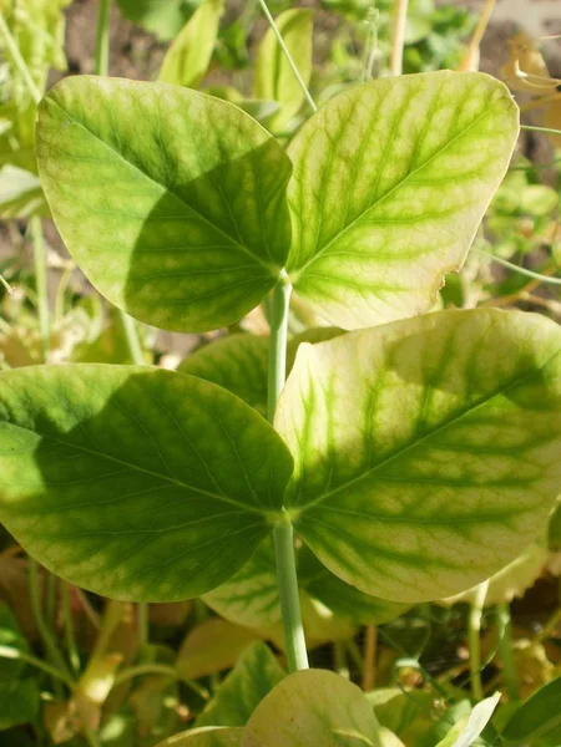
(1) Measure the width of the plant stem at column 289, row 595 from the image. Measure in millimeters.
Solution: 4 mm
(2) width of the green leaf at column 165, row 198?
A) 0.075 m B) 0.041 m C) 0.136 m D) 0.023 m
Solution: B)
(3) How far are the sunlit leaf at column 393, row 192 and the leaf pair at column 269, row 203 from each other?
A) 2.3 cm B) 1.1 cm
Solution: A)
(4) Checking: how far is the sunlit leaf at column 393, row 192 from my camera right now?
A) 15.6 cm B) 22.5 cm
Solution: B)
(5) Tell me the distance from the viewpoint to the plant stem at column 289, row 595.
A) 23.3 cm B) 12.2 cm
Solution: A)
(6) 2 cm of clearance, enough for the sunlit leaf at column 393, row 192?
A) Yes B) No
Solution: B)
